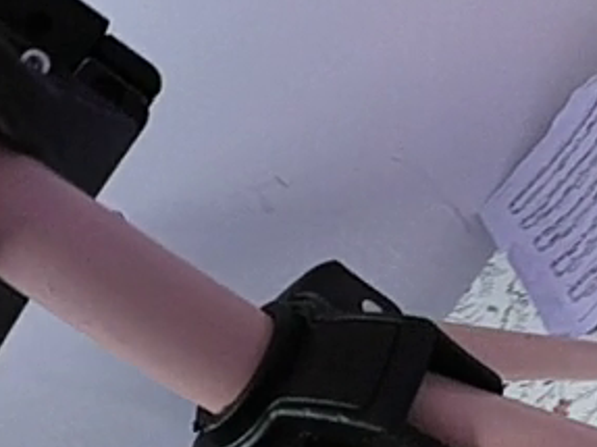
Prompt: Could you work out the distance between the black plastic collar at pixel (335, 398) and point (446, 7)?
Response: 67.2cm.

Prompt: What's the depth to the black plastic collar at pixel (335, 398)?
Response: 9.4cm.

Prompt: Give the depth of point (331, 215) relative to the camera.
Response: 72.5cm.

